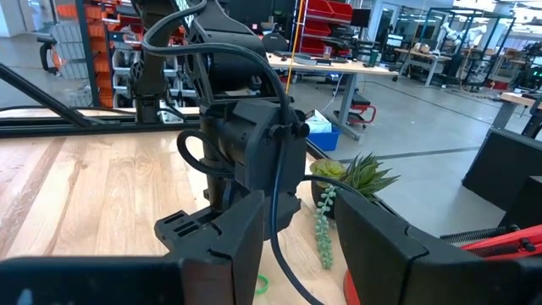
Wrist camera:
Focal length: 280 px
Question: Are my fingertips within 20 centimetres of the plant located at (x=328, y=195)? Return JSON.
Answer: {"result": false}

